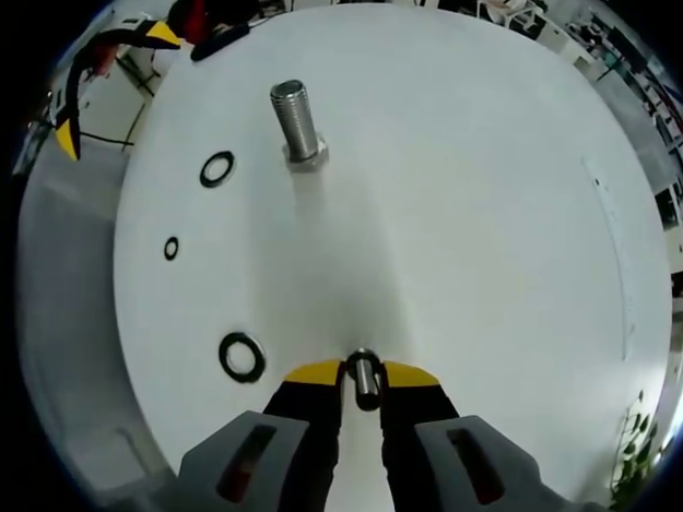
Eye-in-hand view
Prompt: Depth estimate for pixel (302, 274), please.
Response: 14.0cm

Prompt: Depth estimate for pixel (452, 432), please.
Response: 4.8cm

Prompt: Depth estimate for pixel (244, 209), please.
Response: 15.2cm

